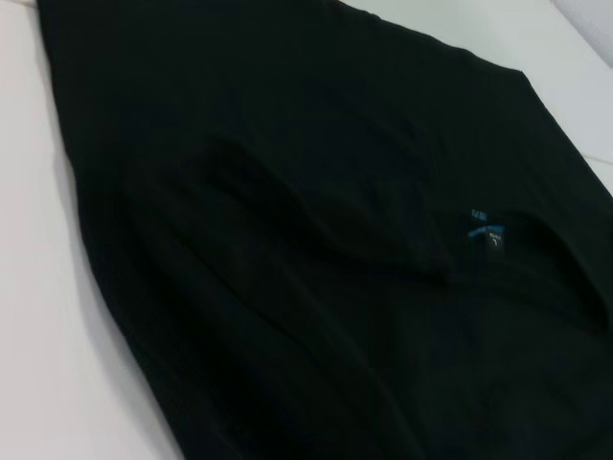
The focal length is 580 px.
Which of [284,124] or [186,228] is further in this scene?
[284,124]

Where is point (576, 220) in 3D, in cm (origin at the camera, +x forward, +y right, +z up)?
(46.0, 21.5, 0.9)

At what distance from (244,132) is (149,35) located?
0.247 feet

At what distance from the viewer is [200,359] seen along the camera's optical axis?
20.9cm

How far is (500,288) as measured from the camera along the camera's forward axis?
341 mm

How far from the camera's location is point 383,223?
0.315 meters

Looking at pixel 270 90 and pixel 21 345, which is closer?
pixel 21 345

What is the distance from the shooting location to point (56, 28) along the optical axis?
11.06 inches

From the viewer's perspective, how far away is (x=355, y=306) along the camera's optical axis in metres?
0.271

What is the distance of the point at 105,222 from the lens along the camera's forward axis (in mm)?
225

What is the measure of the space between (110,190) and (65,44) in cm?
9.0

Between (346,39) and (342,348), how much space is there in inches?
11.21

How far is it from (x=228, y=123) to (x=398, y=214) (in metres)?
0.107

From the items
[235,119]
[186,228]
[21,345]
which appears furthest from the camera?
[235,119]

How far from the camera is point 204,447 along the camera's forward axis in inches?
7.58

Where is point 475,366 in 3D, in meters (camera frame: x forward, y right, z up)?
(0.286, 0.085, -0.065)

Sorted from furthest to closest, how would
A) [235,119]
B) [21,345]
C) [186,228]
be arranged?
[235,119] → [186,228] → [21,345]

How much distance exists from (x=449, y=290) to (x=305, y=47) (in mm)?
198

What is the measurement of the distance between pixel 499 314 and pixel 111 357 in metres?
0.217

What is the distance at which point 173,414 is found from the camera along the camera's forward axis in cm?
19.4

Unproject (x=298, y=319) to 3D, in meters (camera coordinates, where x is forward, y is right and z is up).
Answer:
(0.239, -0.001, -0.036)

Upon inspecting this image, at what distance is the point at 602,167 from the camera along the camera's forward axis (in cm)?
58.6

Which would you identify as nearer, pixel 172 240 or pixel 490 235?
pixel 172 240
